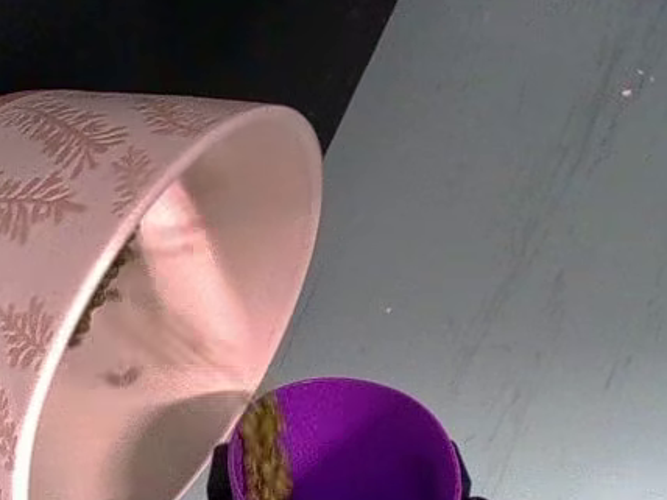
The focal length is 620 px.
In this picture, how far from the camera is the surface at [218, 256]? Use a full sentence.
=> The surface at [218, 256] sits 227 mm from the camera.
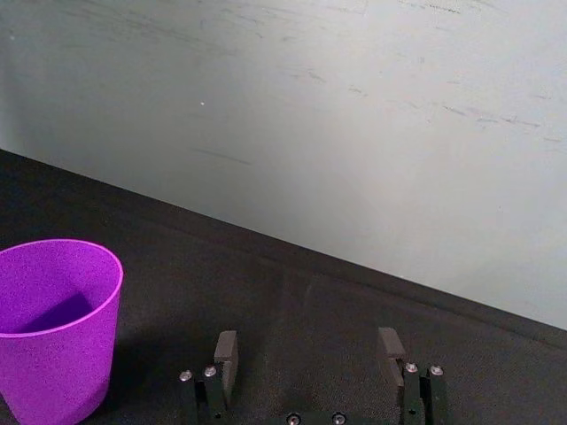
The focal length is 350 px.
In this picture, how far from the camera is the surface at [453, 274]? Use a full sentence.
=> The surface at [453, 274] sits 693 mm from the camera.
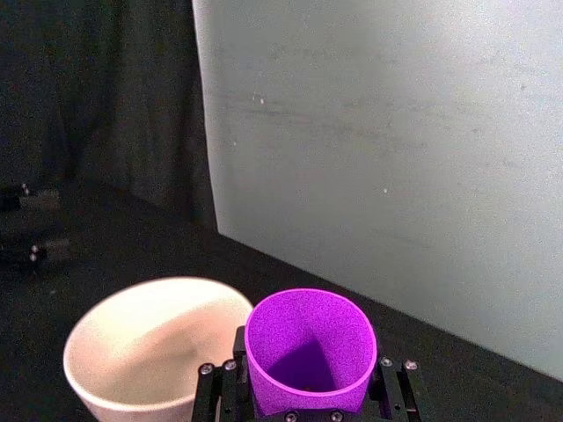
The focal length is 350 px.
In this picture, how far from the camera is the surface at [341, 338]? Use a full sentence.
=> The surface at [341, 338] sits 156 mm from the camera.
